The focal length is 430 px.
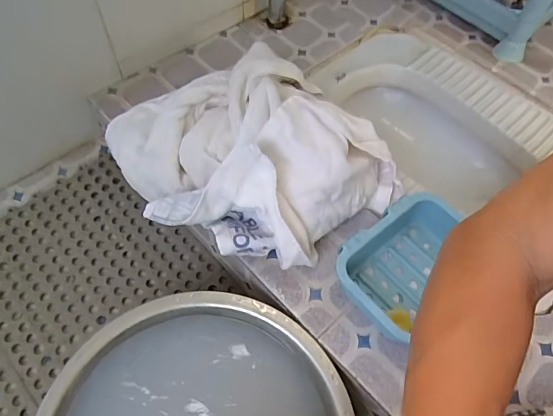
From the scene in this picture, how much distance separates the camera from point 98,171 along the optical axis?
0.71 m

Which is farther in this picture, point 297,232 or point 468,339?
point 297,232

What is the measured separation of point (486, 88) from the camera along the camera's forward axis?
0.75 meters

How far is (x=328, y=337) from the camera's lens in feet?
1.63

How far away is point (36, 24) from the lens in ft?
1.91

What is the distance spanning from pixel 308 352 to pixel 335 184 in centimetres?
19.5

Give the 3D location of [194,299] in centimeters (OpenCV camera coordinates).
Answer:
(-9.8, 10.9, 51.5)

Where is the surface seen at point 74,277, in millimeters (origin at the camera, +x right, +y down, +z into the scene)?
(-293, 101, 627)

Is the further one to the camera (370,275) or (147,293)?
(147,293)

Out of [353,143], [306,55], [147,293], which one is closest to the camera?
[353,143]

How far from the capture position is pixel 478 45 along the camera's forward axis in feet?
2.59

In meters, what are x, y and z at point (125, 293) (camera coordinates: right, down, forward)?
(-0.216, 0.122, 0.617)

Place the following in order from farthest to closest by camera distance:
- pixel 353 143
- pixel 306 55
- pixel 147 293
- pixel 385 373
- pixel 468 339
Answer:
pixel 306 55
pixel 147 293
pixel 353 143
pixel 385 373
pixel 468 339

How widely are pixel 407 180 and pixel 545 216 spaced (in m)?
0.37

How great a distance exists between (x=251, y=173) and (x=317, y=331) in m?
0.20

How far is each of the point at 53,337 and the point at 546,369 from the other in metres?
0.61

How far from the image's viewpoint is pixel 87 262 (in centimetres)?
64.1

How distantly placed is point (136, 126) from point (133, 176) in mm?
77

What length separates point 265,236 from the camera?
51.6cm

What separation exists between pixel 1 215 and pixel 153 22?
15.55 inches

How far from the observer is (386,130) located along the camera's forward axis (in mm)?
774

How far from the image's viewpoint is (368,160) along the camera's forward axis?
546 millimetres

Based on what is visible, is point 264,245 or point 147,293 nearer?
point 264,245
